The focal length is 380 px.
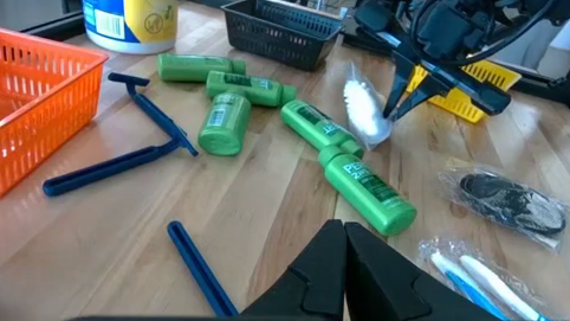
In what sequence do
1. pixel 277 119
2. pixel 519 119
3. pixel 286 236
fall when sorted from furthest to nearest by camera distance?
pixel 519 119
pixel 277 119
pixel 286 236

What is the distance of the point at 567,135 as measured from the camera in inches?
22.08

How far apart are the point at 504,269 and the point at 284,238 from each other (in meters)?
0.174

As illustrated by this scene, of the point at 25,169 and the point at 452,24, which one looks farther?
the point at 452,24

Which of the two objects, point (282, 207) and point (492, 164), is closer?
point (282, 207)

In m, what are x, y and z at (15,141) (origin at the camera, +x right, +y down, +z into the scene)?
(-0.176, -0.012, 0.260)

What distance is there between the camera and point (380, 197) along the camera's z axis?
0.991 feet

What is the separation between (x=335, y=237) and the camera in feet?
0.299

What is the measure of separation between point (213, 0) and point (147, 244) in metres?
0.619

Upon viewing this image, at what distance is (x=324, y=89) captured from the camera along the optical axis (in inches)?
20.57

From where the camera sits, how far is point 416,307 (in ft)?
0.193

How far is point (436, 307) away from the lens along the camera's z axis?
5.8cm

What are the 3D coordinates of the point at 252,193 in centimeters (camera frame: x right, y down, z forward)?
(-2.6, 2.7, 31.7)

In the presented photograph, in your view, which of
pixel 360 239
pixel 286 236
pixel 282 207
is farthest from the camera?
pixel 282 207

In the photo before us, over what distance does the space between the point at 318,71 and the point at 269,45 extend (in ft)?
0.266

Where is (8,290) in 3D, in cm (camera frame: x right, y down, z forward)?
(-15.1, 7.1, 21.3)

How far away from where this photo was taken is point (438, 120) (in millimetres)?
511

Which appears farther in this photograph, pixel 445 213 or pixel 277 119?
pixel 277 119

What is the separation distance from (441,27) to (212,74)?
0.243 metres

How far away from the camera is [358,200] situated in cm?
30.9

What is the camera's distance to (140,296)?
223mm

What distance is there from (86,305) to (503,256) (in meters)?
0.306

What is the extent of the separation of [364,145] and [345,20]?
1.398ft
